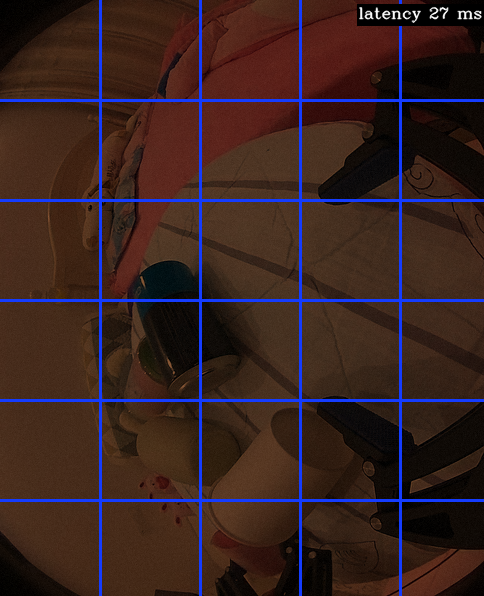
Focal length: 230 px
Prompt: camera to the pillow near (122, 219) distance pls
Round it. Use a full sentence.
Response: The distance from the camera to the pillow near (122, 219) is 84 cm.

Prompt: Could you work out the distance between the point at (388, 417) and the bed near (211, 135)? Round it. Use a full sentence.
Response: The vector from the point at (388, 417) to the bed near (211, 135) has a length of 68 cm.

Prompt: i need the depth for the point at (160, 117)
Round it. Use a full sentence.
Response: In camera coordinates, the point at (160, 117) has a depth of 86 cm.

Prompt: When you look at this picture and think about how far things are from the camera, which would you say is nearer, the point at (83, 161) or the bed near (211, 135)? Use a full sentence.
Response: Depth-wise, of the point at (83, 161) and the bed near (211, 135), the nearer is the bed near (211, 135).

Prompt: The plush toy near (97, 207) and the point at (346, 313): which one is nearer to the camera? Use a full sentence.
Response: The nearer to the camera, of the plush toy near (97, 207) and the point at (346, 313), is the point at (346, 313).

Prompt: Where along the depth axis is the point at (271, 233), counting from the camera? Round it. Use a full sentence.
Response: By my estimate, the point at (271, 233) is 16 cm from the camera.

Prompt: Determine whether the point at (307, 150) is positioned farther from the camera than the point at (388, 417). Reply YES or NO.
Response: YES

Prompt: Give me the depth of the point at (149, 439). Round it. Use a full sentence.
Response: The distance from the camera to the point at (149, 439) is 19 cm.

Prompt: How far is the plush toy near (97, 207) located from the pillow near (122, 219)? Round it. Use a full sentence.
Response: The vector from the plush toy near (97, 207) to the pillow near (122, 219) has a length of 27 cm.

